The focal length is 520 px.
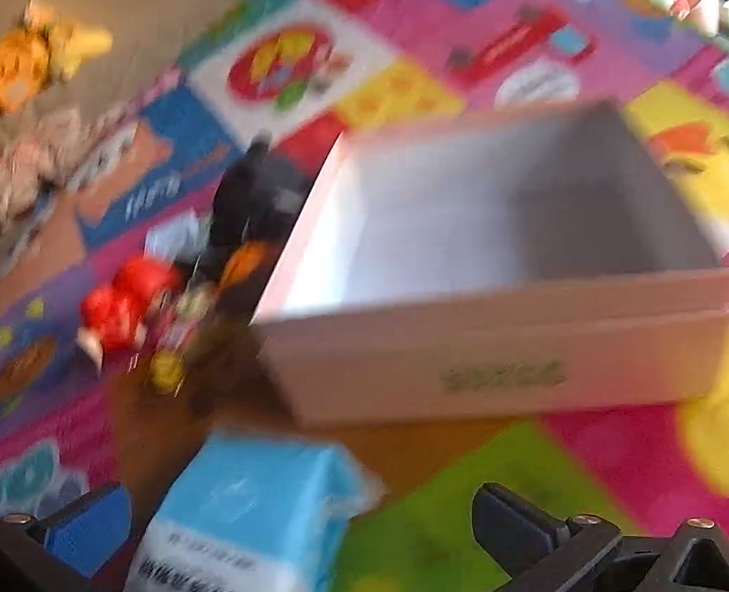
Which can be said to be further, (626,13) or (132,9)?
(132,9)

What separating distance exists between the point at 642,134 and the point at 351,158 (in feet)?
0.664

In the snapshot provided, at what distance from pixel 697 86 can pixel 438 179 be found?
31.8 cm

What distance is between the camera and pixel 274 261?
1.056ft

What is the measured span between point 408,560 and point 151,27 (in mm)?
1397

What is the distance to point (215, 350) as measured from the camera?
307 millimetres

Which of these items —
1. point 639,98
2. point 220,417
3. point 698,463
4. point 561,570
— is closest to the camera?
point 561,570

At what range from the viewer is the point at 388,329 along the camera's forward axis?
20.0 centimetres

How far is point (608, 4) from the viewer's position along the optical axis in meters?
0.479

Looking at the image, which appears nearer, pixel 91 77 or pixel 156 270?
pixel 156 270

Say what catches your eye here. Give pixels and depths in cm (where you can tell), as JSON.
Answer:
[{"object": "white open box", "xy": [503, 279]}, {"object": "colourful play mat", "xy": [715, 167], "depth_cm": 32.8}, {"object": "yellow plush toy", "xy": [25, 62], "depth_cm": 127.8}, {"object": "light blue tissue pack", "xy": [250, 533]}]

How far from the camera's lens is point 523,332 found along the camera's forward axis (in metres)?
0.190

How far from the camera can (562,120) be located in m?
0.319

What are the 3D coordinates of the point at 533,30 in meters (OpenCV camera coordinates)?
(0.185, -0.284, 0.488)

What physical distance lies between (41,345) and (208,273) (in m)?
0.182

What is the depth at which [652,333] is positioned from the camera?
17.8 cm

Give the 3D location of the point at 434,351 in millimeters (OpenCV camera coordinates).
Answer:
(27, 21, 202)

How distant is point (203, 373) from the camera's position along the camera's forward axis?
0.986 feet
